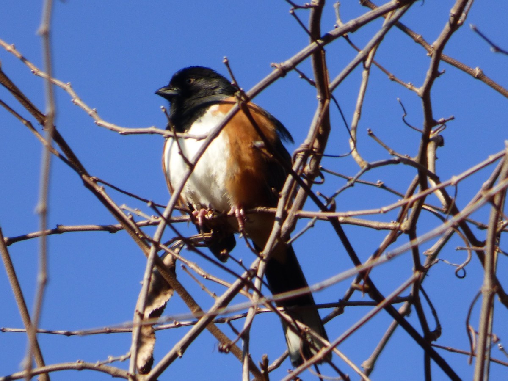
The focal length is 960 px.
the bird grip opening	6.6 centimeters
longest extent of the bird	18.5 centimeters
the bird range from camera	55.6 centimeters
